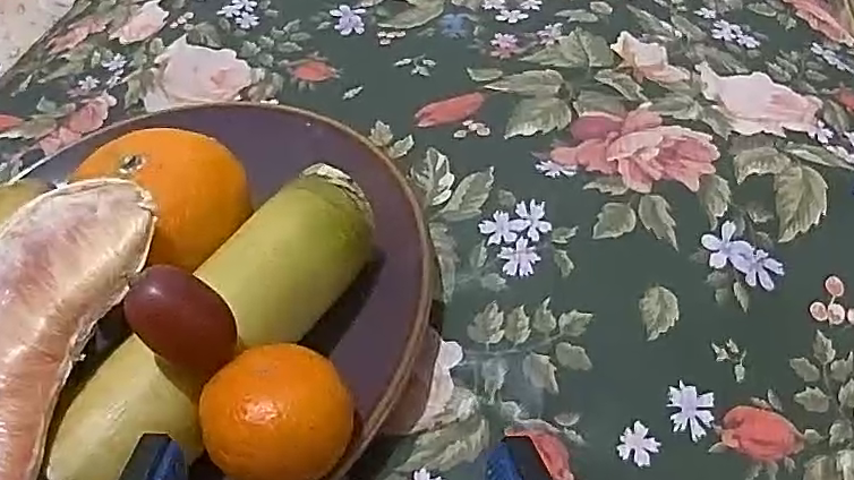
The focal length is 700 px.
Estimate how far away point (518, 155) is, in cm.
23.6
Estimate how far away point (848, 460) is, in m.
0.14
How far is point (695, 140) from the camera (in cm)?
23.2
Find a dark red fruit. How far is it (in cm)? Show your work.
Position in the image: (180, 306)
Edges: (139, 278), (225, 364)
Size in pixels = √((225 − 139)² + (364 − 278)²) = 122 px
Real size ≈ 2.6 cm
Distance = focal length × real size / size in pixels = 700 × 2.6 / 122 = 14.9 cm
